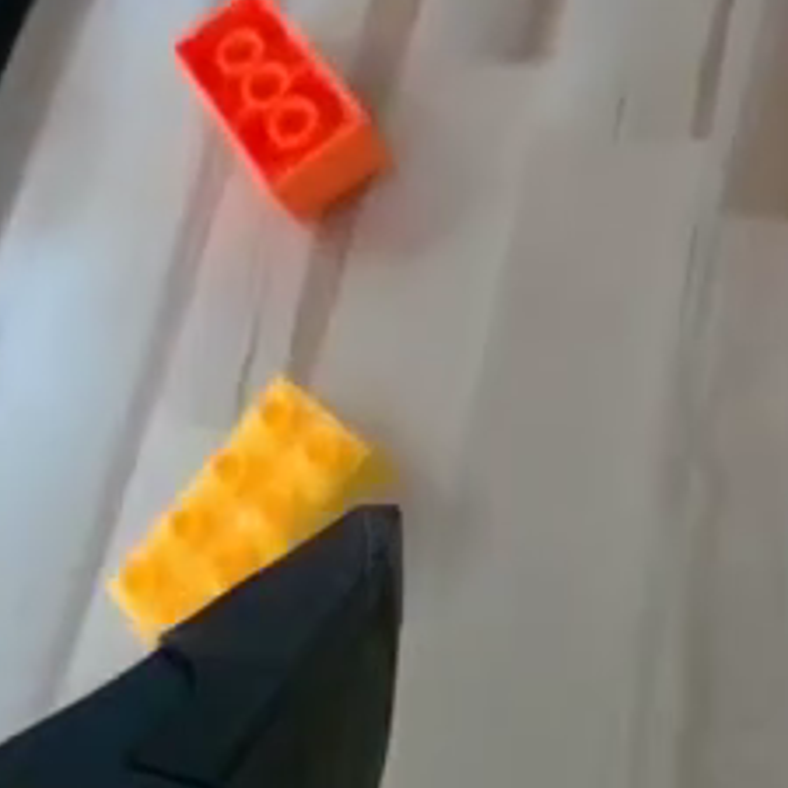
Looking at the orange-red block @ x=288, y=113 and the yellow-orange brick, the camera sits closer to the yellow-orange brick.
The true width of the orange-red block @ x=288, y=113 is 0.03m.
